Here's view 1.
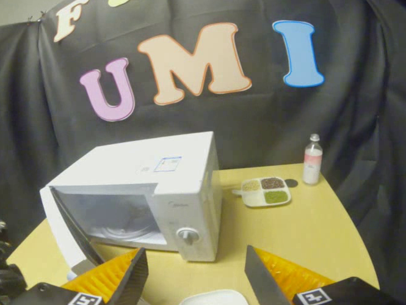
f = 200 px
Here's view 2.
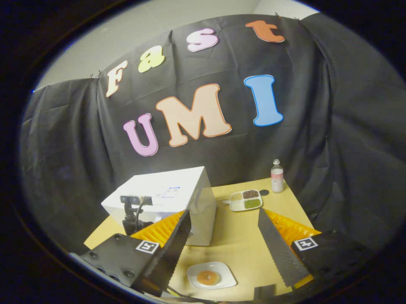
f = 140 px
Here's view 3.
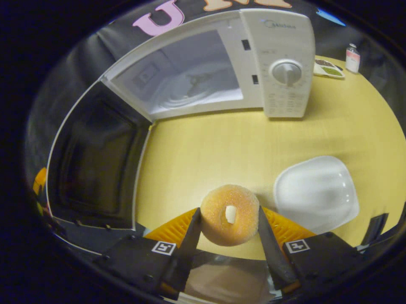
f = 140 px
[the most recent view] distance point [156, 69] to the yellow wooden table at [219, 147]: 39.2 cm
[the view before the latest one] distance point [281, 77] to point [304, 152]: 48.8 cm
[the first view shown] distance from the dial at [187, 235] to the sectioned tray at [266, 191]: 36.4 cm
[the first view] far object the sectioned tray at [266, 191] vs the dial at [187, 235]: The sectioned tray
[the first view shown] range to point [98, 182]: 36.8 cm
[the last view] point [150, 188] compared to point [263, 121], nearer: Point [263, 121]
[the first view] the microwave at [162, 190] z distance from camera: 31.0 cm
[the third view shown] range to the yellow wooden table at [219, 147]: 27.1 cm
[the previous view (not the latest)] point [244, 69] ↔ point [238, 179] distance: 69.4 cm
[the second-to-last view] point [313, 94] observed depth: 46.8 cm
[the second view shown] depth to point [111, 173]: 100.0 cm
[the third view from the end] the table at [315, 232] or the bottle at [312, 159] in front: The table
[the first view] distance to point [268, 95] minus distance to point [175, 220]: 30.6 cm
